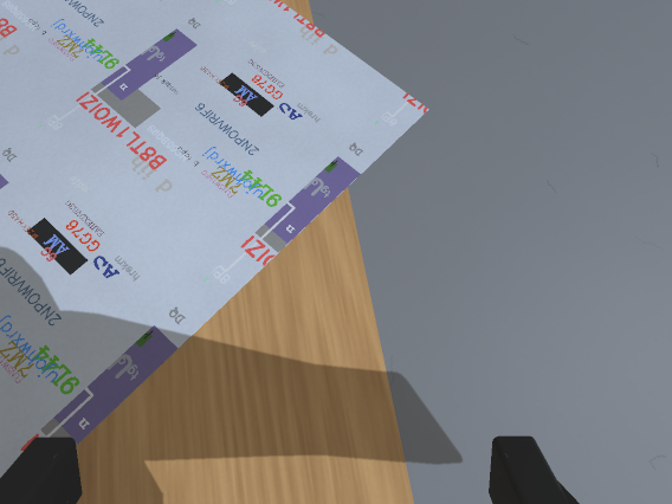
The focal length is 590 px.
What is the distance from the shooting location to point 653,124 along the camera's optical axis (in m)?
0.157

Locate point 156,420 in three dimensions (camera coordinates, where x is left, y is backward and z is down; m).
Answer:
(0.036, -0.120, 0.034)

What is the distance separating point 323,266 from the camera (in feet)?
0.444

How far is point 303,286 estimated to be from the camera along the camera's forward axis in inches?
5.24

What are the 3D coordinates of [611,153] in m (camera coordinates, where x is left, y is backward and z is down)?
(-0.071, -0.153, -0.026)

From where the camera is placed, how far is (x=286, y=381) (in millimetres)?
125

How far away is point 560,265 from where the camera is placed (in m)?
0.139

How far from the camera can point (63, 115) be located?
148 mm

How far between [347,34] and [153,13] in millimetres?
54

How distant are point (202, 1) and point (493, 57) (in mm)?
83

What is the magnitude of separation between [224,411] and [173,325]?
2.1 cm

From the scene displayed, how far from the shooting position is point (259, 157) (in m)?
0.146

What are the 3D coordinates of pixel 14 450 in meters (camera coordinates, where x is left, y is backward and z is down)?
(0.062, -0.116, 0.038)

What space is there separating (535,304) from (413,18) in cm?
8.8

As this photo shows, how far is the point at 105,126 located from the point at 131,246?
1.35 inches

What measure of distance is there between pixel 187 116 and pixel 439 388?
0.090m

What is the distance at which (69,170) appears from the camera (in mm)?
142

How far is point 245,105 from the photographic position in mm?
152
